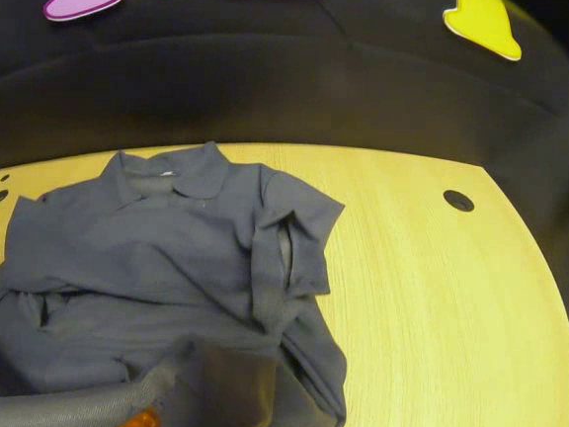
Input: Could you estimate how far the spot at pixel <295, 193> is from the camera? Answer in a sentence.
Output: Measured from the camera, the spot at pixel <295, 193> is 0.424 m away.
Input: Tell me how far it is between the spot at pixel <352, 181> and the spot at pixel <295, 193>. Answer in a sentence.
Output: The vector from the spot at pixel <352, 181> to the spot at pixel <295, 193> has a length of 0.119 m.
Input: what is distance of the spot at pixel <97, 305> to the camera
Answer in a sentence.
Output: Measured from the camera, the spot at pixel <97, 305> is 0.255 m away.
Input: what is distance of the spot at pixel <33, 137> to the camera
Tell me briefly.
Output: The depth of the spot at pixel <33, 137> is 0.476 m.
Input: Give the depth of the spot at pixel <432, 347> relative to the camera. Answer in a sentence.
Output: From the viewpoint of this photo, the spot at pixel <432, 347> is 0.271 m away.
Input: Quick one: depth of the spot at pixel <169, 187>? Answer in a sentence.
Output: Relative to the camera, the spot at pixel <169, 187> sits at a depth of 0.455 m.
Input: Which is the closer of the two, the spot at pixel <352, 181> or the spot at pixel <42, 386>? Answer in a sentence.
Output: Between the spot at pixel <352, 181> and the spot at pixel <42, 386>, the one closer to the camera is the spot at pixel <42, 386>.
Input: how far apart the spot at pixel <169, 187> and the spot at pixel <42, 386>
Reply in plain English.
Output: Straight-line distance, the spot at pixel <169, 187> to the spot at pixel <42, 386>: 0.356 m.
